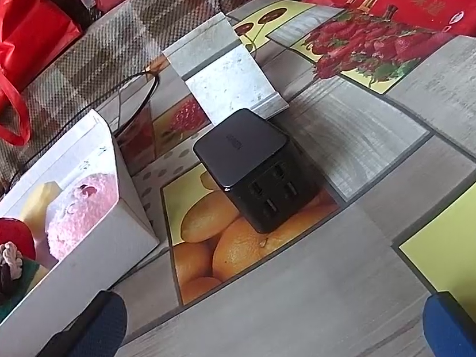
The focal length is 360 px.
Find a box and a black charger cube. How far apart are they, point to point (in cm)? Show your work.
Box: pixel (95, 238), depth ≈ 18.8 cm
Black charger cube: pixel (256, 169), depth ≈ 16.2 cm
Gap in the image plane ≈ 10.3 cm
Depth gap = 18.8 - 16.2 = 2.6 cm
Total distance = √(gap in the image plane² + depth gap²) = √(10.3² + 2.6²) = 10.6 cm
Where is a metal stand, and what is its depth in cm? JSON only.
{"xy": [227, 72], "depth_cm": 26.4}
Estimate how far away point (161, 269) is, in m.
0.201
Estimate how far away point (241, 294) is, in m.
0.163
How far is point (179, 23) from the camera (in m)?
0.583
